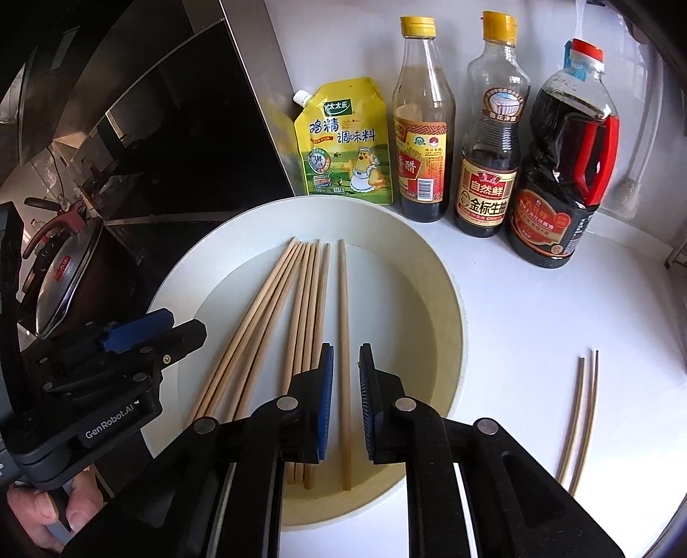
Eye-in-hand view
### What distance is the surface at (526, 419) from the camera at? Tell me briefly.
The surface at (526, 419) sits 175 mm from the camera.

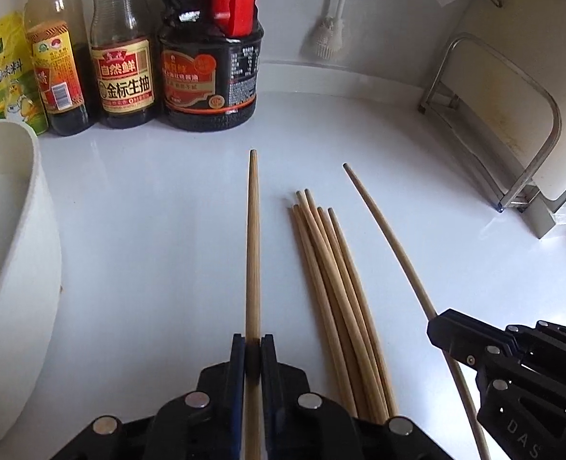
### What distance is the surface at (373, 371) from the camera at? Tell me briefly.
The surface at (373, 371) sits 156 mm from the camera.

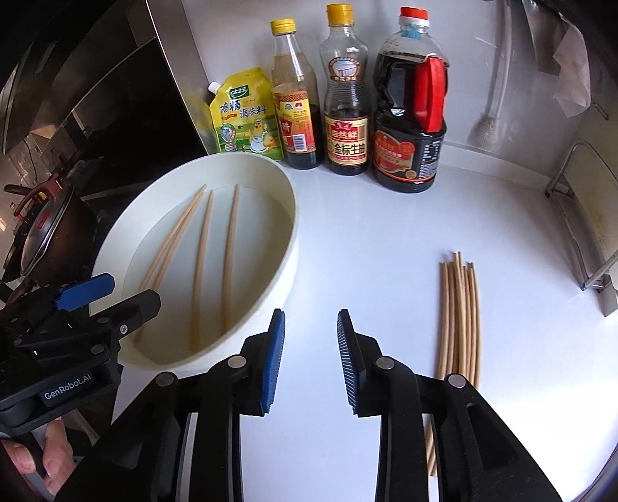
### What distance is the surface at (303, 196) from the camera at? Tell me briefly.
The surface at (303, 196) sits 336 mm from the camera.

